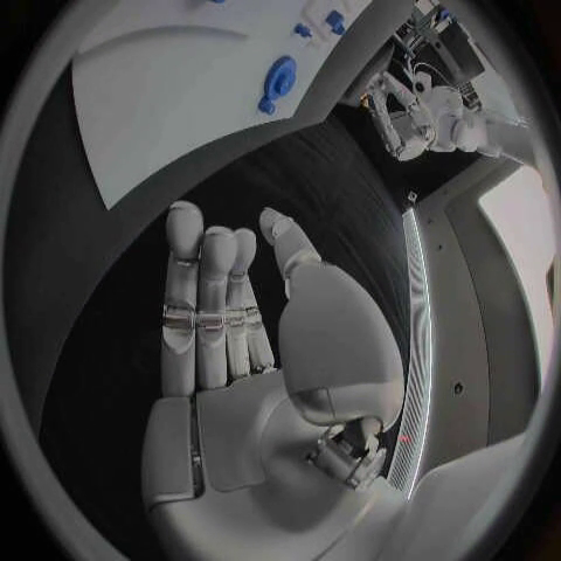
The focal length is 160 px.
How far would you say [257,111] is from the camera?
0.20 meters

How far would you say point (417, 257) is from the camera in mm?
1794

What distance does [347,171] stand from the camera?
144.5 cm

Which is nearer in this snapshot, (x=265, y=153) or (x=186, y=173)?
(x=186, y=173)

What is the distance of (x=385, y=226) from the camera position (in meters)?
1.65

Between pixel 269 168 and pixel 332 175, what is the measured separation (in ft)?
2.23

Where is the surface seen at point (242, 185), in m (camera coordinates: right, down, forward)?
(-0.181, -0.415, 0.796)

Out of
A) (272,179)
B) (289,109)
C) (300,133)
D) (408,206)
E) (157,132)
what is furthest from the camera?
(408,206)

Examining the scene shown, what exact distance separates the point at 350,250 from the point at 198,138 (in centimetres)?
120.4

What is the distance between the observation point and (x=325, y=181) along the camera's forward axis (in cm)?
118.1

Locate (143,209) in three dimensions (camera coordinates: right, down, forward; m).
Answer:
(-0.163, -0.069, 0.147)

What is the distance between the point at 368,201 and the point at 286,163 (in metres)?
1.12

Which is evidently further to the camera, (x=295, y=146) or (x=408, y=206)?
(x=408, y=206)

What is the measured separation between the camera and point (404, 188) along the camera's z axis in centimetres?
203.1

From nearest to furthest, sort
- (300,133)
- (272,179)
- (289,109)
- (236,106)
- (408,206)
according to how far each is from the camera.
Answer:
(236,106) → (289,109) → (272,179) → (300,133) → (408,206)

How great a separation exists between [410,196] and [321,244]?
8.366 feet

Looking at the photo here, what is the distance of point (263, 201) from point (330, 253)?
512 mm

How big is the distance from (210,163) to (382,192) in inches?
101.72

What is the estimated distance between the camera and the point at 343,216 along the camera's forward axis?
1.19m

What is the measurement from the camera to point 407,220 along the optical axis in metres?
2.16

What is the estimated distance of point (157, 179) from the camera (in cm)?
14.0

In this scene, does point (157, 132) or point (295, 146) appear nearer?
point (157, 132)

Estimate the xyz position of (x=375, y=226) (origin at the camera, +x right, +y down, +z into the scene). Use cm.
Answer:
(109.8, -47.2, 149.3)
